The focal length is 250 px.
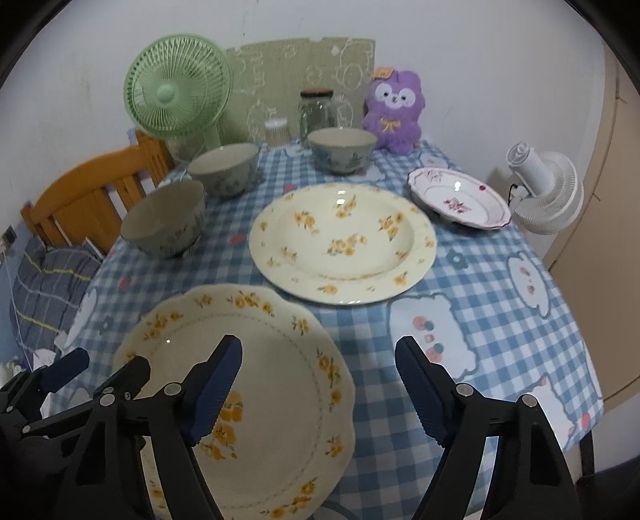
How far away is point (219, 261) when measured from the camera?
0.286 metres

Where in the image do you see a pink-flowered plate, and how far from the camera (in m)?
[459, 198], 0.353 m

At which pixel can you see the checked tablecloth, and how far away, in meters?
(499, 287), 0.236 meters

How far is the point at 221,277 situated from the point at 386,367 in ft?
0.655

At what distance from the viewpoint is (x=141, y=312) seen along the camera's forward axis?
9.33 inches

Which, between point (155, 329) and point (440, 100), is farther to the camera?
point (440, 100)

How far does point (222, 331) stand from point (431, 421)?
0.188 metres

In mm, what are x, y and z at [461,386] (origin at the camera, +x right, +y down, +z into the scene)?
(51, 39, 70)

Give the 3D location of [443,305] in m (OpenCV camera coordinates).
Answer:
(0.128, 0.031, 0.228)

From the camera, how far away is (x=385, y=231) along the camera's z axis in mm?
291

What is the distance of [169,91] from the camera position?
0.261m

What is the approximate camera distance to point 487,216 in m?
0.319

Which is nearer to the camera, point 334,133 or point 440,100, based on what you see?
point 334,133

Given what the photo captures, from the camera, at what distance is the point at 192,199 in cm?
29.2

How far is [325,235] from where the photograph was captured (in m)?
0.297

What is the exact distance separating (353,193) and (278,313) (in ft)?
0.671

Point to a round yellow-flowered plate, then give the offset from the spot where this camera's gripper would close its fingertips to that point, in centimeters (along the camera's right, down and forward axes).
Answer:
(343, 243), offset (2.9, -7.2, 15.7)

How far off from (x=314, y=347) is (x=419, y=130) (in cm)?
52.3

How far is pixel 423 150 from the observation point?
51.8 centimetres

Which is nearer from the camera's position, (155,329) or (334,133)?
(155,329)
